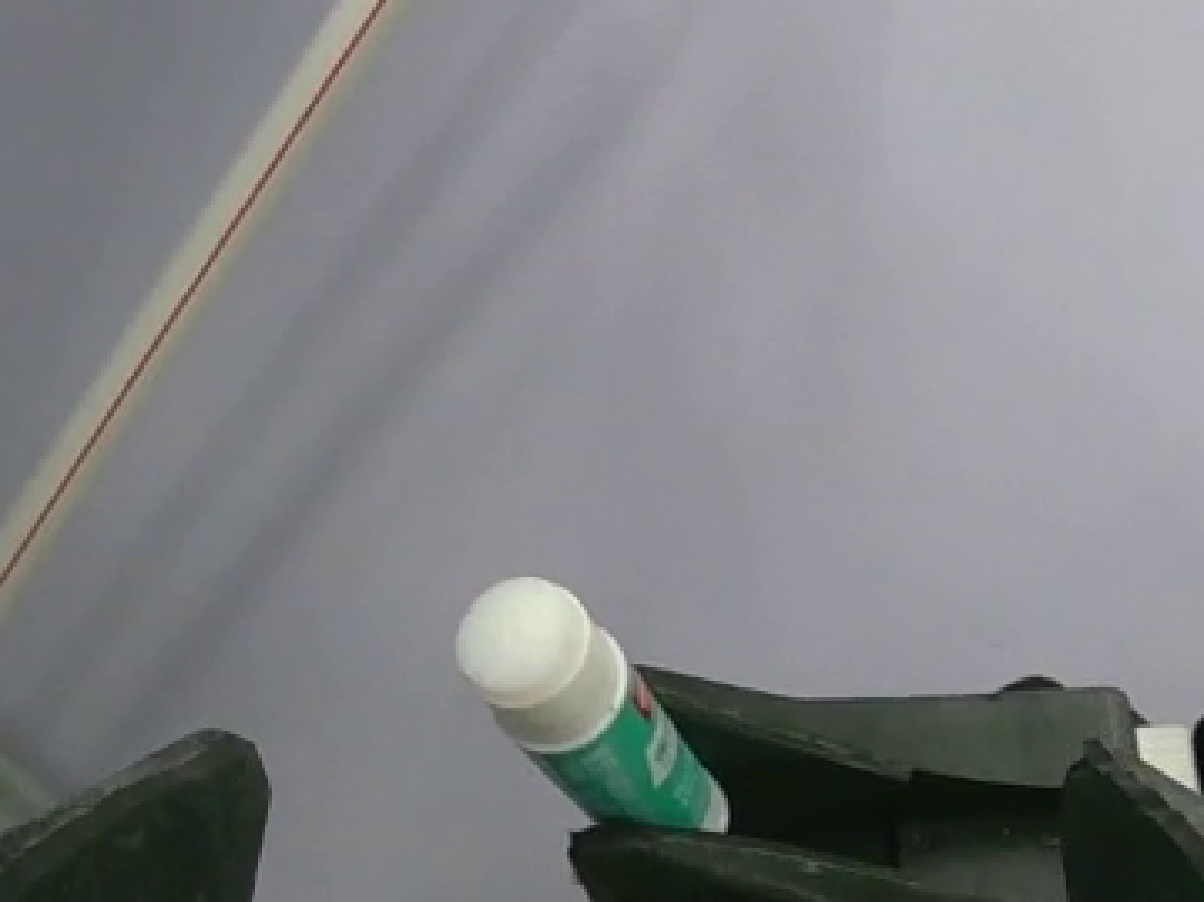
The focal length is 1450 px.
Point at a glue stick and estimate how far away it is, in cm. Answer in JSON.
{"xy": [548, 668], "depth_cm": 17.9}
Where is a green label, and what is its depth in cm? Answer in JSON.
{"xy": [635, 782], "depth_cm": 20.8}
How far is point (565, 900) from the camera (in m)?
0.929
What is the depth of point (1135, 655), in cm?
85.4
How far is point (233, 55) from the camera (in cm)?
85.2
